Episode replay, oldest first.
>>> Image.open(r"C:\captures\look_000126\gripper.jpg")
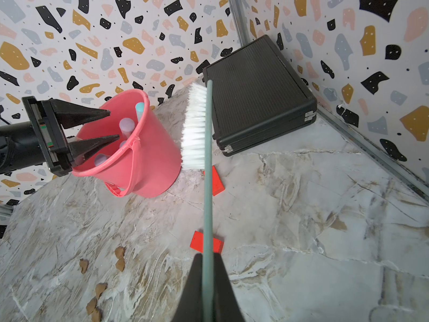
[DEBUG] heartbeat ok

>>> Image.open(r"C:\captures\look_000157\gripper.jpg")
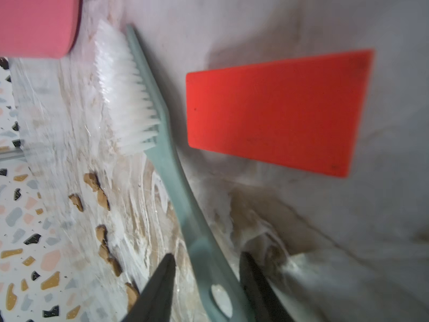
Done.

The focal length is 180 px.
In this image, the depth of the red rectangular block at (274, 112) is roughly 5.6 centimeters.
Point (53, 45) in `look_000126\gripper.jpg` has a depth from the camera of 49.4 centimeters.
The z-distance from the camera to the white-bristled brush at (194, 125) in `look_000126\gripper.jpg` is 12.3 centimeters.
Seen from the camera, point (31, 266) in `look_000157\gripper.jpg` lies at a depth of 58.3 centimeters.
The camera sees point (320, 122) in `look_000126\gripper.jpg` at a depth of 38.2 centimeters.
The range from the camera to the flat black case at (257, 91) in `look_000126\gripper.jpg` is 41.0 centimeters.
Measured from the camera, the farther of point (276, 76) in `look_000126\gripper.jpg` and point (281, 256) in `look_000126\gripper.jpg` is point (276, 76) in `look_000126\gripper.jpg`.
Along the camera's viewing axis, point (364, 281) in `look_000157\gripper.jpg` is 6.6 centimeters out.
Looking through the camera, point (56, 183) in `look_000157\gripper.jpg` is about 39.6 centimeters away.
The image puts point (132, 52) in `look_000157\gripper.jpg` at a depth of 10.2 centimeters.
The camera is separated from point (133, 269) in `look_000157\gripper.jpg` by 21.1 centimeters.
